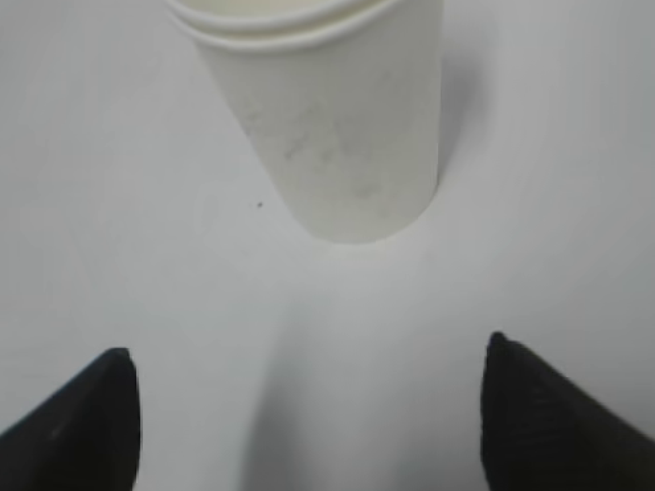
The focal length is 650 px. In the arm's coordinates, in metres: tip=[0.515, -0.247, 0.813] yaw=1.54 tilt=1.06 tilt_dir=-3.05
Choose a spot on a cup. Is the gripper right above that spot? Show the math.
Cup: pixel (346, 126)
Spot straight below the gripper: (352, 469)
Offset right in the picture: about 0.010 m
Offset up in the picture: about 0.067 m
Picture right, in the arm's axes = (cos(yaw), sin(yaw)) = (cos(1.54), sin(1.54)) = (0.031, 1.000)
Picture up, in the arm's axes = (-sin(yaw), cos(yaw)) = (-1.000, 0.031)
Move = offset right * picture right + offset up * picture up = 0.010 * (0.031, 1.000) + 0.067 * (-1.000, 0.031) = (-0.067, 0.012) m
Target = tip + move = (0.515, -0.247) + (-0.067, 0.012) = (0.448, -0.235) m
Distance to move = sqrt((-0.067)^2 + 0.012^2) = 0.068 m
Lined up (within 0.02 m)? 0.068 >= 0.02, so no
